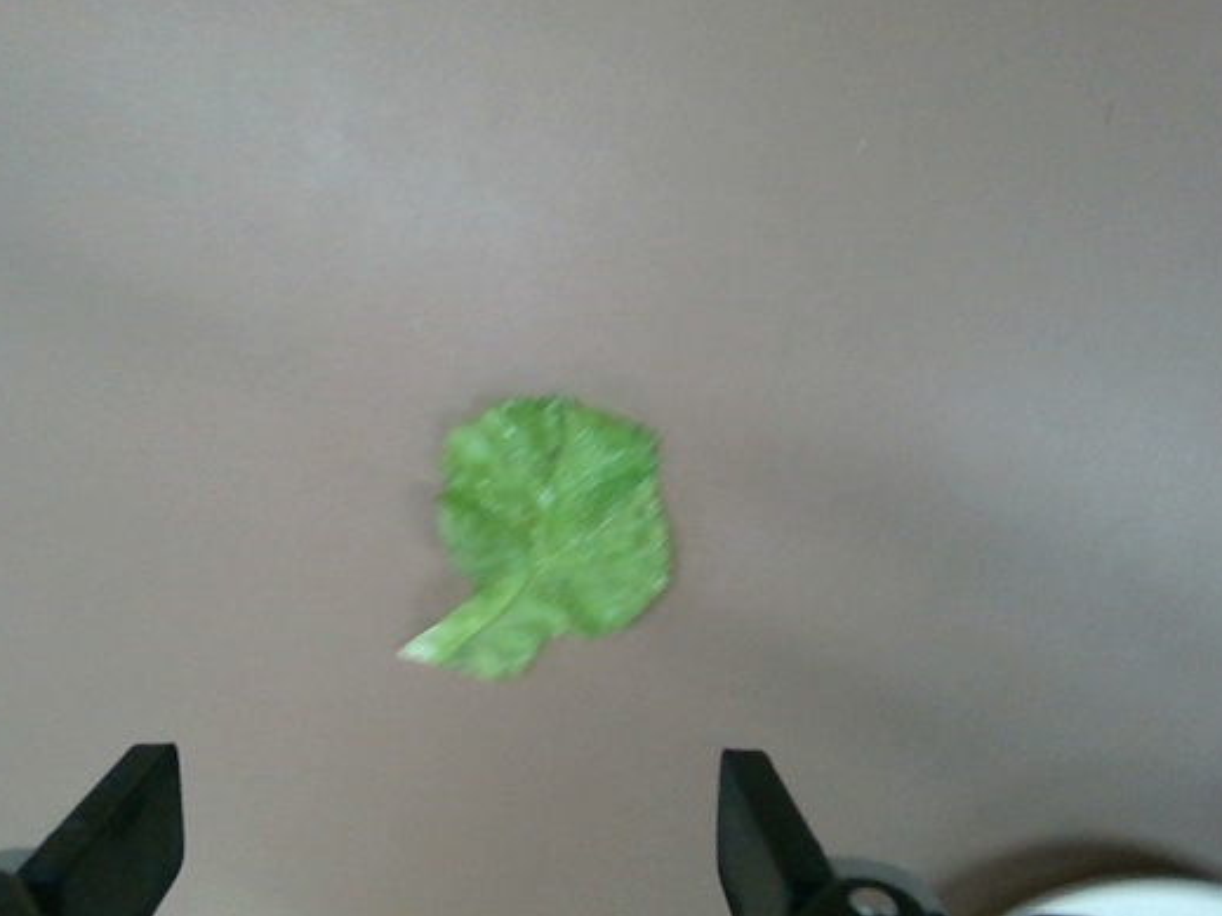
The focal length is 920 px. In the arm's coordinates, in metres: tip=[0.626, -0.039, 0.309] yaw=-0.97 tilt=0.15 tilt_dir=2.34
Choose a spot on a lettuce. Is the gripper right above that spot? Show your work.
Lettuce: at (552, 530)
Where the gripper would land: (577, 510)
Offset right in the picture ≈ -0.012 m
Offset up in the picture ≈ -0.011 m
Picture right, in the arm's axes = (cos(yaw), sin(yaw)) = (cos(-0.97), sin(-0.97)) = (0.565, -0.825)
Picture up, in the arm's axes = (-sin(yaw), cos(yaw)) = (0.825, 0.565)
Move = offset right · picture right + offset up · picture up = -0.012 · (0.565, -0.825) + (-0.011) · (0.825, 0.565) = (-0.016, 0.004) m
Goal = tip + move = (0.626, -0.039) + (-0.016, 0.004) = (0.610, -0.035) m
Distance to move = √((-0.016)² + 0.004²) = 0.016 m
Lined up (within 0.02 m)? 0.016 < 0.02, so yes
